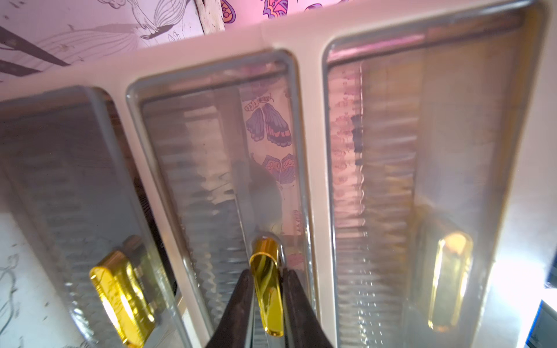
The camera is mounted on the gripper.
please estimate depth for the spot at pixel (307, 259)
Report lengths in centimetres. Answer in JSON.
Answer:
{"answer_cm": 9.8}
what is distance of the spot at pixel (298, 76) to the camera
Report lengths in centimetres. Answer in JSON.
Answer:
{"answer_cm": 7.2}
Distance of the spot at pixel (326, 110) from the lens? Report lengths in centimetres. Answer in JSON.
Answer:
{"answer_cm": 7.4}
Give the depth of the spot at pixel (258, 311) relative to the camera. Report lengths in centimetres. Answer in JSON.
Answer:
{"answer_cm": 9.7}
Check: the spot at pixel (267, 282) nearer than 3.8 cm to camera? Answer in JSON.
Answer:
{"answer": false}
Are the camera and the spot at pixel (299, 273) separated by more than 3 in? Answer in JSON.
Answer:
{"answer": true}
